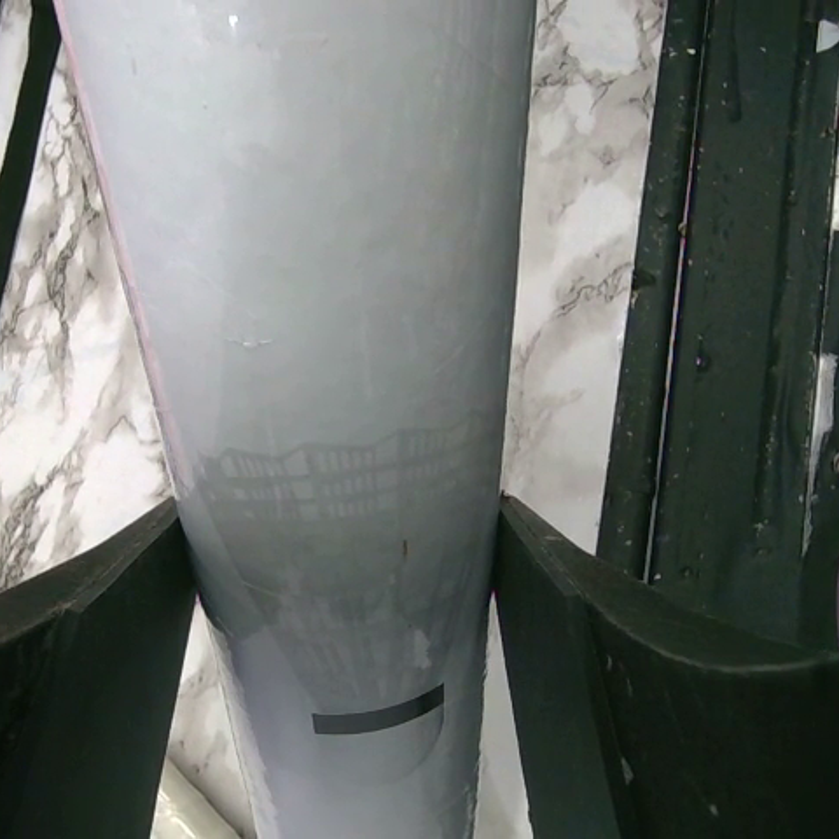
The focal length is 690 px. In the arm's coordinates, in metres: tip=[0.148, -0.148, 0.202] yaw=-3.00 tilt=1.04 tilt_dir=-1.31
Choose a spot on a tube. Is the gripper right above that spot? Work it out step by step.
Tube: at (312, 158)
Where the gripper would land: (347, 514)
Gap right in the image ≈ 0.015 m, after correcting for the viewing angle (in raw pixels, the point is left of the landing spot)
Gap up in the image ≈ 0.038 m
Image right, in the arm's axes = (cos(yaw), sin(yaw)) = (cos(-3.00), sin(-3.00)) = (-0.990, -0.141)
Image up, in the arm's axes = (-sin(yaw), cos(yaw)) = (0.141, -0.990)
Move = gap right × image right + gap up × image up = 0.015 × (-0.990, -0.141) + 0.038 × (0.141, -0.990) = (-0.009, -0.040) m
Goal = tip + move = (0.148, -0.148) + (-0.009, -0.040) = (0.139, -0.188) m
Length of the move = √((-0.009)² + (-0.040)²) = 0.041 m
Lined up (within 0.02 m)? 0.041 ≥ 0.02, so no
